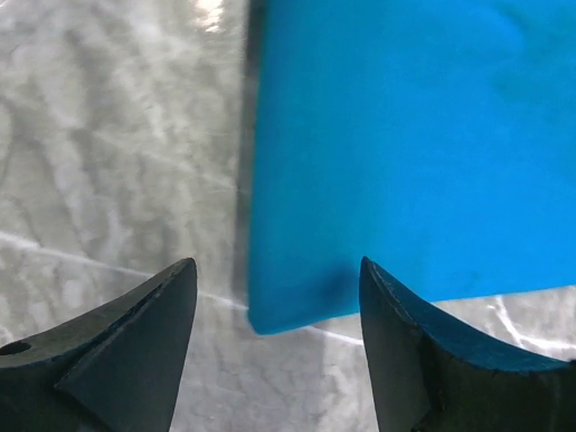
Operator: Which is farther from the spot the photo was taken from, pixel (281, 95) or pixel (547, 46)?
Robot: The more distant is pixel (547, 46).
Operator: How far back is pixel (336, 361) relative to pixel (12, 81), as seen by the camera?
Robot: By about 6.0 centimeters.
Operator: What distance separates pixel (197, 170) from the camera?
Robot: Depth: 14.6 centimeters.
